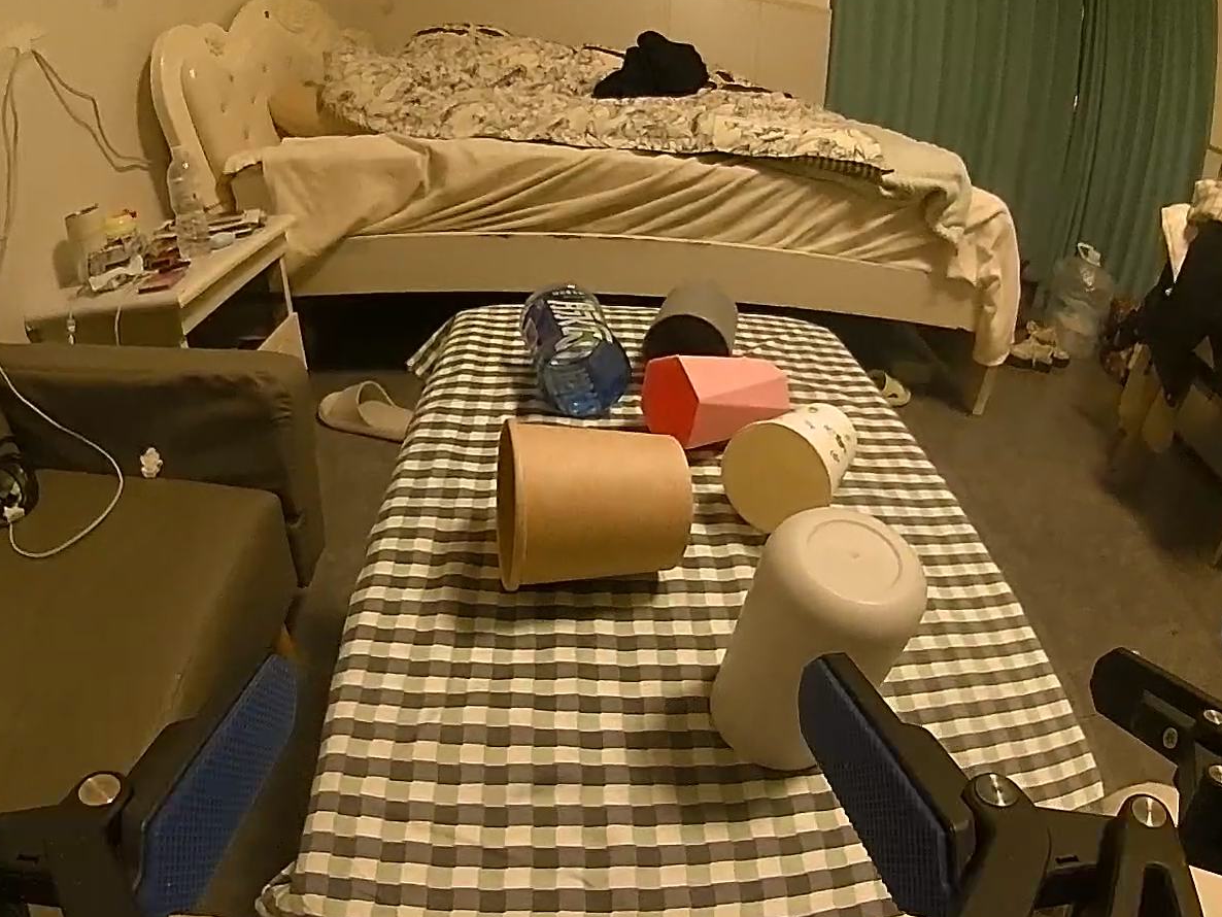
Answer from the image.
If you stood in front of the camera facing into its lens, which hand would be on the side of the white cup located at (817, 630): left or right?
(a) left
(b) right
a

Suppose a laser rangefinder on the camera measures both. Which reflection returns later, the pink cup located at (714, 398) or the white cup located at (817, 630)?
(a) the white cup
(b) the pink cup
b

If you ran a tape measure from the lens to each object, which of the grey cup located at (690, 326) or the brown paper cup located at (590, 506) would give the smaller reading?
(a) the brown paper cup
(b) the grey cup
a

